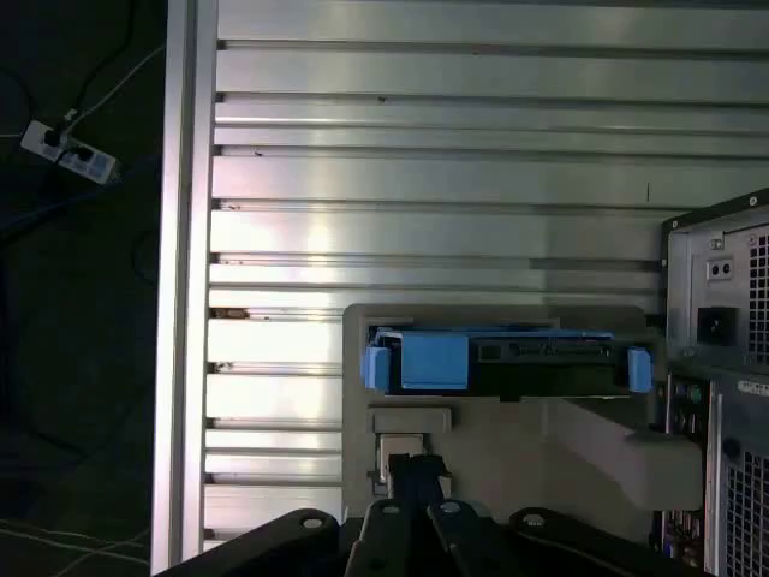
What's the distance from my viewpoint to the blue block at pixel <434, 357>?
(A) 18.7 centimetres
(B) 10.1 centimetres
A
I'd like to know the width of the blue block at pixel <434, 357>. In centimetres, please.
2.6 centimetres.
